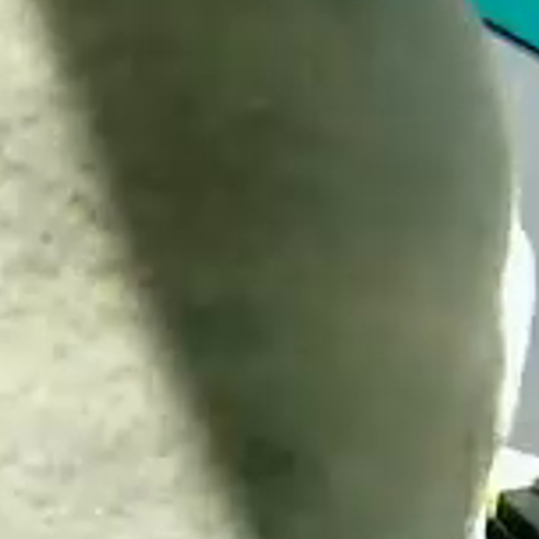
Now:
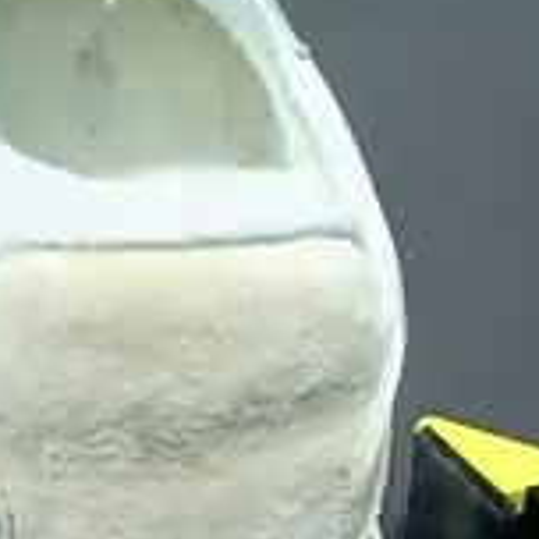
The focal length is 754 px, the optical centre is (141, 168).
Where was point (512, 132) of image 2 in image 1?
out of view
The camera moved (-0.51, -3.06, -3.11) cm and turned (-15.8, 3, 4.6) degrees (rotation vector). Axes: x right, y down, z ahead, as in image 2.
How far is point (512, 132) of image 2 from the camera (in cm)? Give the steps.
Same point in image 1: out of view, so can't triangulate
Depth ≈ 25.5 cm
